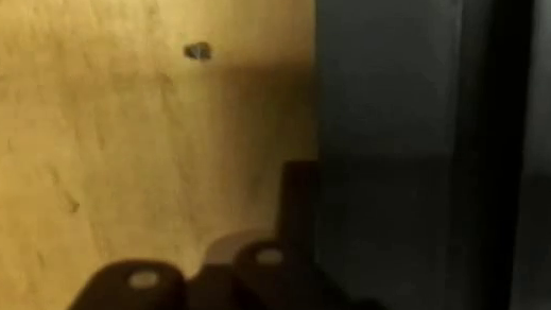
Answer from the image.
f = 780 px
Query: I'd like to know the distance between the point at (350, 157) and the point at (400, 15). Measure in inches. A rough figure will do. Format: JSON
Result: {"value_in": 1}
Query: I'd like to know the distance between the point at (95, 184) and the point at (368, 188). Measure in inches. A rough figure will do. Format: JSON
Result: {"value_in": 3}
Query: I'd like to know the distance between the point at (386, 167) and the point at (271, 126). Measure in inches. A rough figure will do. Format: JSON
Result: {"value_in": 2}
